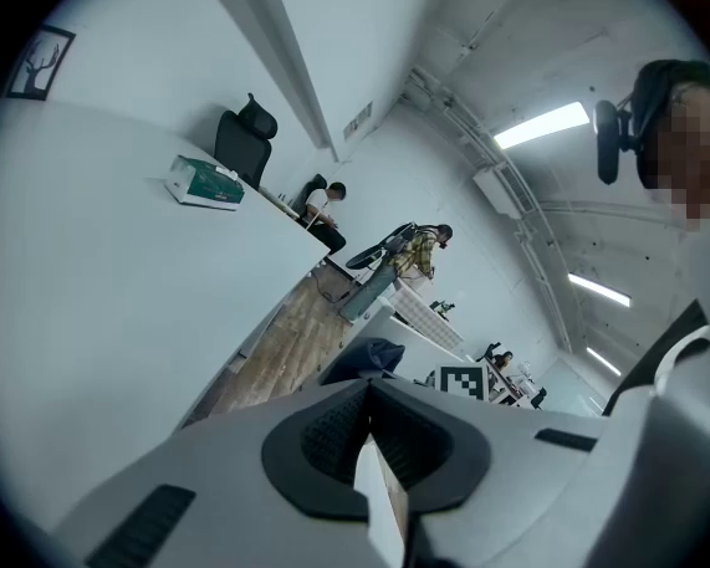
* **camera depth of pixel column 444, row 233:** 2.0 m
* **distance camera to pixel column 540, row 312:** 3.5 m
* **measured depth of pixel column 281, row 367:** 1.0 m
